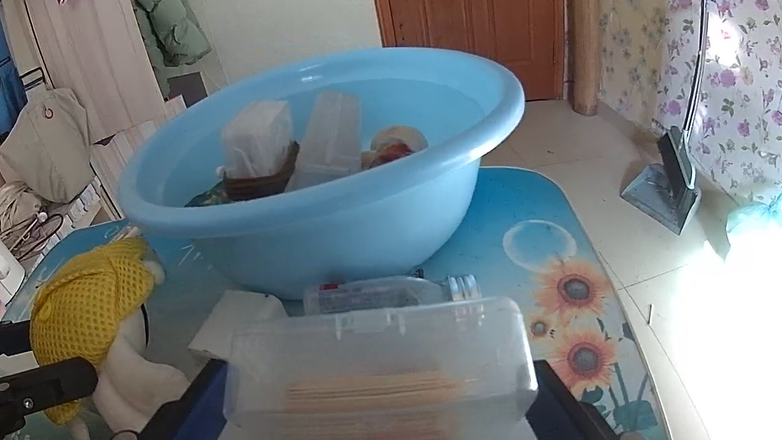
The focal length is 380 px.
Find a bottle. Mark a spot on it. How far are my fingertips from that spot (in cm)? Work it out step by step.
Where the fingertips would meet: pixel (381, 360), depth ≈ 12.9 cm
Bottle: pixel (384, 292), depth ≈ 16.8 cm
Ahead = object depth − fingertip depth = 16.8 − 12.9 = 3.9 cm
Right of the fingertips ≈ 0.2 cm
Down from the fingertips ≈ -2.1 cm
Straight-line distance = √(ahead² + right² + down²) = √(3.9² + 0.2² + (-2.1)²) = 4.4 cm
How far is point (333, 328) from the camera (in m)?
0.10
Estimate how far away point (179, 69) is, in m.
1.14
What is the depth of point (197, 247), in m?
0.17
